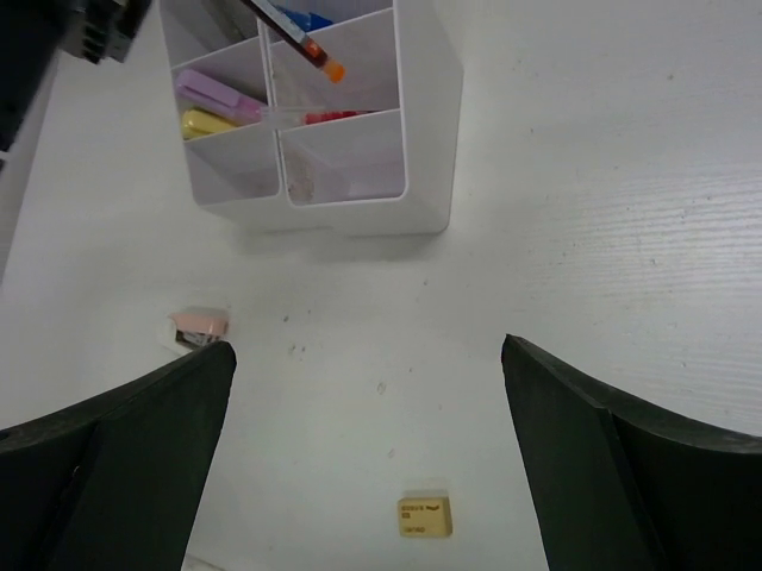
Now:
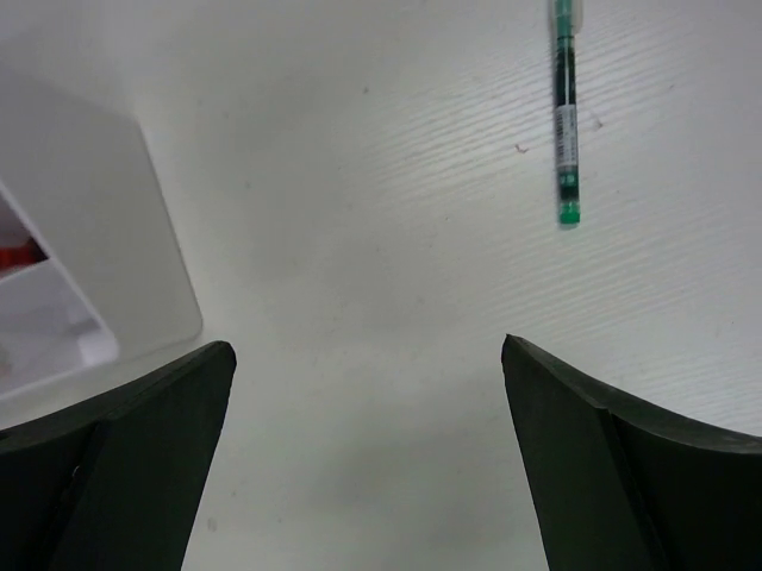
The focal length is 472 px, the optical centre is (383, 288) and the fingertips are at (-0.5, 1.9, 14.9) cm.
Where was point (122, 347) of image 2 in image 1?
[407, 193]
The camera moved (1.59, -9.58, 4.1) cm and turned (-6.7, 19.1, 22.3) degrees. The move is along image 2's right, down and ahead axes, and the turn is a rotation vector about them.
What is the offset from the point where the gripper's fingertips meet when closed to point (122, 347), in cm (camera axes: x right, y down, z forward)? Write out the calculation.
In image 1: (407, 193)
Lens distortion: small
Without the rotation = (407, 193) rotated by (6.7, -19.1, -22.3) degrees = (194, 158)
Parallax in y = 158 - 347 = -189 px
Pixels from centre = 158 - 288 = -130 px
Depth = (focal length * move down - pixels from centre * move ahead) / parallax = (472 * (-9.58) - (-130) * 4.1) / (-189) = (-4521.76 - (-533)) / (-189) = -3988.76 / (-189) = 21.1 cm
Right of the camera = (x - centre x) * depth / focal length = (122 - 383) * 21.1 / 472 = -11.7 cm
Down from the camera = (y - centre y) * depth / focal length = (347 - 288) * 21.1 / 472 = 2.6 cm
From the fingertips = (right, down, depth) - fingertips = (-11.7, 2.6, 21.1) - (-0.5, 1.9, 14.9) = (-11.2, 0.7, 6.2) cm
Between the fingers? no
